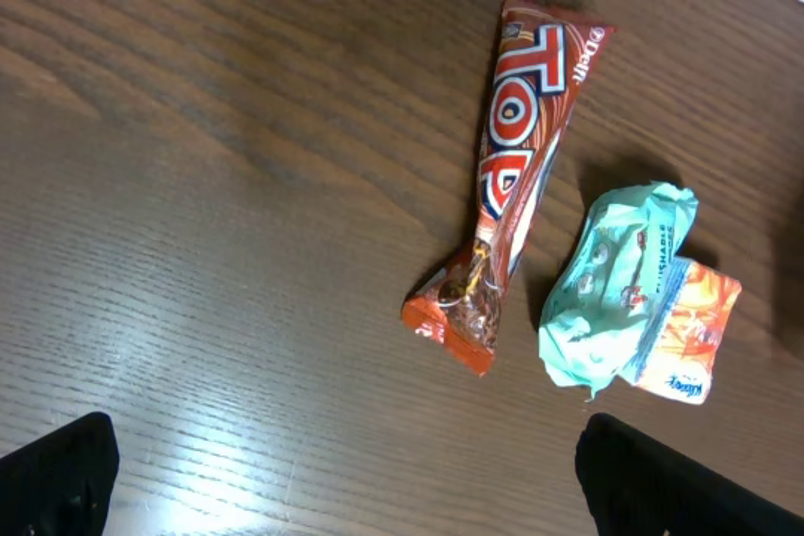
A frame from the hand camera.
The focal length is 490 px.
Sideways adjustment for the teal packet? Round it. Right by 13 cm
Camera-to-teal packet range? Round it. Approximately 24 cm
